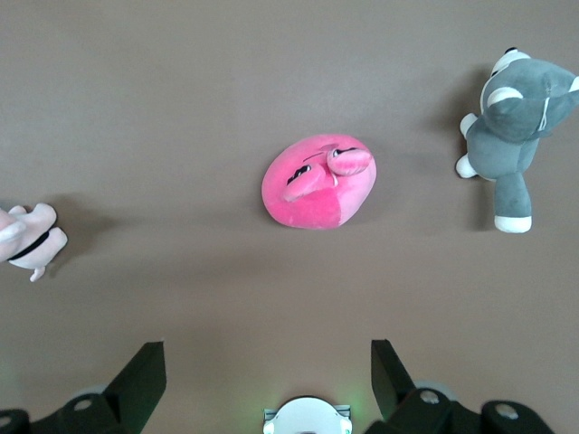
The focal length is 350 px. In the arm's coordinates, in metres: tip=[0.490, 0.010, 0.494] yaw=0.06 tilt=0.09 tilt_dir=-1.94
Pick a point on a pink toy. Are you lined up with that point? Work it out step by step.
Pink toy: at (317, 184)
Where the gripper would land: (291, 209)
Gap right in the image ≈ 0.038 m
Gap up in the image ≈ 0.042 m
Image right, in the arm's axes = (cos(yaw), sin(yaw)) = (cos(0.06), sin(0.06)) = (0.998, 0.060)
Image up, in the arm's axes = (-sin(yaw), cos(yaw)) = (-0.060, 0.998)
Move = gap right × image right + gap up × image up = 0.038 × (0.998, 0.060) + 0.042 × (-0.060, 0.998) = (0.035, 0.044) m
Target = tip + move = (0.490, 0.010) + (0.035, 0.044) = (0.525, 0.054) m
Length of the move = √(0.035² + 0.044²) = 0.056 m
Lined up (within 0.02 m)? 0.056 ≥ 0.02, so no
